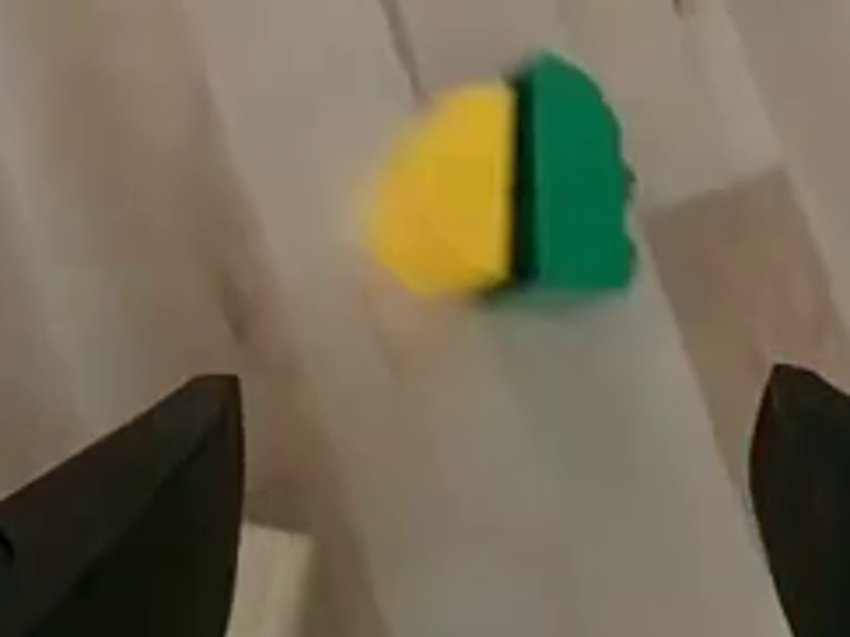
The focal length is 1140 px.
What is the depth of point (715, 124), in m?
0.279
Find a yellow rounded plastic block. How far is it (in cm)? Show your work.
Position in the image: (435, 222)
Opposite edges: (434, 296), (444, 96)
Span in pixels = √((444 - 434)² + (296 - 96)²) = 200 px
True span ≈ 4.1 cm
Distance from the camera = focal length · true span / span in pixels = 1140 · 4.1 / 200 = 23.4 cm
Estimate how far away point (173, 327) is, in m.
0.224
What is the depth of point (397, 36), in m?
0.255
